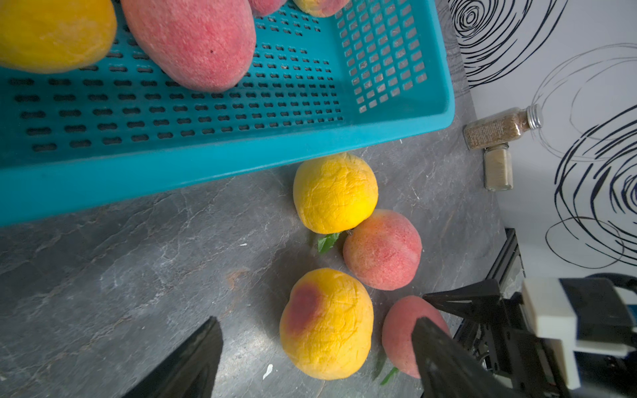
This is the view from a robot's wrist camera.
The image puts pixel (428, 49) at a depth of 8.6 inches.
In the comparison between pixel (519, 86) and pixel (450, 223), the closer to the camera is pixel (450, 223).
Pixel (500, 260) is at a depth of 20.9 inches.
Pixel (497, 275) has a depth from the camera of 19.9 inches.
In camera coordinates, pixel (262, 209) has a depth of 8.1 inches.
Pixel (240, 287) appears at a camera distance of 7.4 inches.
